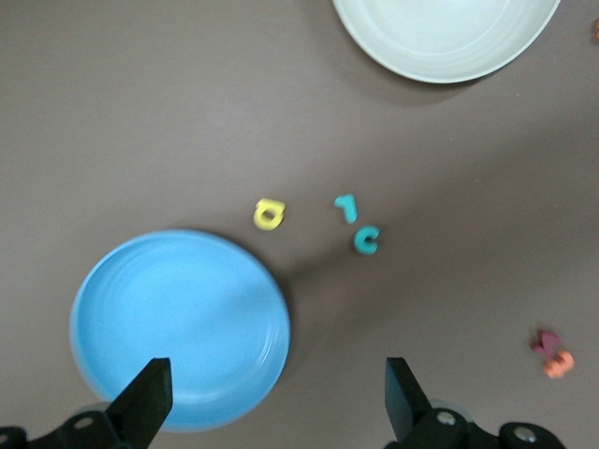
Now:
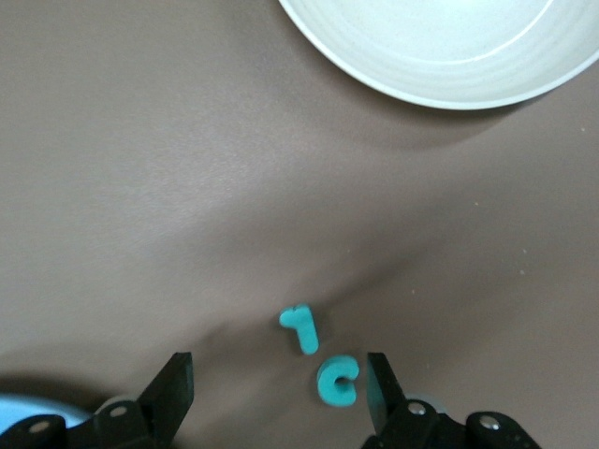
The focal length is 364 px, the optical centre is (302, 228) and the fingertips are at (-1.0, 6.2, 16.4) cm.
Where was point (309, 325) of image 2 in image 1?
[351, 206]
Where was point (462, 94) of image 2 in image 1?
[444, 74]
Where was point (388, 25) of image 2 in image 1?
[403, 31]
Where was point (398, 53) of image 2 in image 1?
[407, 48]
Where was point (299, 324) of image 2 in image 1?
[345, 205]
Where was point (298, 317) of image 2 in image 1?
[345, 201]
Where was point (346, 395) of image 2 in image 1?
[371, 247]
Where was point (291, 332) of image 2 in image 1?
[340, 210]
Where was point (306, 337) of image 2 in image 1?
[349, 213]
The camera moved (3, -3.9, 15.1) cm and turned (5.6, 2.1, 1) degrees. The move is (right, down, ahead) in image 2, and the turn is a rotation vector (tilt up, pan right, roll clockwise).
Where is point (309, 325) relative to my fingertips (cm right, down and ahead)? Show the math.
Same point in image 1: (351, 206)
Lens distortion: small
Corrected for the turn = (351, 206) rotated by (-5.6, -2.1, -1) degrees = (337, 241)
Parallax in y = 241 - 325 = -84 px
Pixels from centre = 241 - 228 = 13 px
Depth = (focal length * move down - pixels from centre * move ahead) / parallax = (364 * (-3.9) - 13 * 15.1) / (-84) = (-1419.6 - 196.3) / (-84) = -1615.9 / (-84) = 19.2 cm
Right of the camera = (x - centre x) * depth / focal length = (309 - 302) * 19.2 / 364 = 0.4 cm
Down from the camera = (y - centre y) * depth / focal length = (325 - 228) * 19.2 / 364 = 5.1 cm
From the fingertips = (right, down, depth) - fingertips = (0.4, 5.1, 19.2) - (-1.0, 6.2, 16.4) = (1.4, -1.1, 2.8) cm
Between the fingers? no
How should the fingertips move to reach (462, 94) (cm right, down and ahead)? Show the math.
Same point in image 1: (444, 74)
Lens distortion: small
Corrected for the turn = (444, 74) rotated by (-5.6, -2.1, -1) degrees = (422, 114)
Parallax in x = 422 - 462 = -40 px
Pixels from centre = 422 - 302 = 120 px
Depth = (focal length * move right - pixels from centre * move ahead) / parallax = (364 * 3 - 120 * 15.1) / (-40) = (1092 - 1812) / (-40) = -720 / (-40) = 18.0 cm
Right of the camera = (x - centre x) * depth / focal length = (462 - 302) * 18.0 / 364 = 7.9 cm
Down from the camera = (y - centre y) * depth / focal length = (94 - 228) * 18.0 / 364 = -6.6 cm
From the fingertips = (right, down, depth) - fingertips = (7.9, -6.6, 18.0) - (-1.0, 6.2, 16.4) = (8.9, -12.8, 1.6) cm
Between the fingers? no
